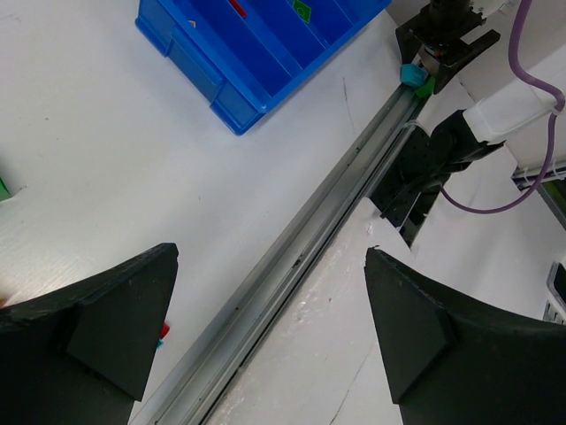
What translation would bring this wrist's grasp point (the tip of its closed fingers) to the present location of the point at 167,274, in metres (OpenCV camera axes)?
(-0.040, 0.007, -0.010)

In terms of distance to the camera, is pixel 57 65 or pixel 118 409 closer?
pixel 118 409

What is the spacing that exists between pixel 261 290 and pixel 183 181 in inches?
6.70

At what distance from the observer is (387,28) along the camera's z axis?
0.664 metres

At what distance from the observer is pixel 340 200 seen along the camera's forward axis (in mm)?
547

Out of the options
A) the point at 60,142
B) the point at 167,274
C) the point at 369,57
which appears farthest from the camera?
the point at 369,57

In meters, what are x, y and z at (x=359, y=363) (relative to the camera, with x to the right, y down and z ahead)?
(0.109, 0.210, 0.492)

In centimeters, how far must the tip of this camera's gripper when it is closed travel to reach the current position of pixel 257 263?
30.4

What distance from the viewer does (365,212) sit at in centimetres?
54.1

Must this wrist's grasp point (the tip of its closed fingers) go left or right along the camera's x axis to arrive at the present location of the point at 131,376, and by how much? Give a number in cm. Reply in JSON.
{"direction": "left", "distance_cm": 4.1}

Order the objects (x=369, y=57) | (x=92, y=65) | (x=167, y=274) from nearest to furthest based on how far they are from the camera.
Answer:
1. (x=167, y=274)
2. (x=92, y=65)
3. (x=369, y=57)

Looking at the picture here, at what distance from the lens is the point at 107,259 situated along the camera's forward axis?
36.6cm

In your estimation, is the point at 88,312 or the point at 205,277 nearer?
the point at 88,312

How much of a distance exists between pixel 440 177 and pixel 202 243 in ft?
1.233

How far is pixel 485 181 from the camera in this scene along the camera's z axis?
72.0 cm

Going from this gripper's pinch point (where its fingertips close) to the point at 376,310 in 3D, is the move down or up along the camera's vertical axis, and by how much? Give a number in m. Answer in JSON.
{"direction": "down", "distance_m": 0.019}

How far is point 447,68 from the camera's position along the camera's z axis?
1.783ft

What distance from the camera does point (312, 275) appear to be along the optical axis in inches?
18.72

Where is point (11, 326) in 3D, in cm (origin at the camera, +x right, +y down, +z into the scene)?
(-4.9, 2.0, 6.1)

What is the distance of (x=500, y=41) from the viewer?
25.20 inches

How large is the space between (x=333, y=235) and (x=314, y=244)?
0.119 ft

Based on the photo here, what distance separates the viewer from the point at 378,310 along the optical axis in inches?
5.03

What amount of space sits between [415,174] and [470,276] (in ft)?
0.801

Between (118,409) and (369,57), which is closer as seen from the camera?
(118,409)

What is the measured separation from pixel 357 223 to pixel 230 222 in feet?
0.664

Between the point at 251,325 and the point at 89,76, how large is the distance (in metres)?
0.351

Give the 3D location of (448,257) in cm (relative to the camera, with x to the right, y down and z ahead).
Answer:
(30.1, 7.5, 62.8)
